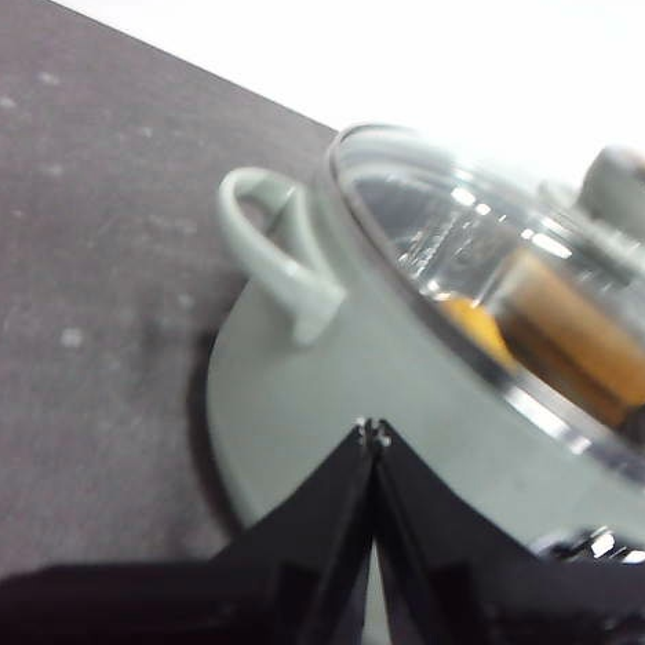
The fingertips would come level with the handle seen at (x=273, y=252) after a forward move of 8cm.
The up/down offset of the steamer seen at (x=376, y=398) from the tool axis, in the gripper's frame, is 2cm down.
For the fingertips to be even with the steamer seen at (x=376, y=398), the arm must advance 6cm.
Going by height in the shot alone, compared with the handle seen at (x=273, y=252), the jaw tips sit lower.
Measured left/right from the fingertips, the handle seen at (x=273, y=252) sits 3cm to the left.
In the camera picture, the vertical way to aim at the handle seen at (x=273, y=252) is up.
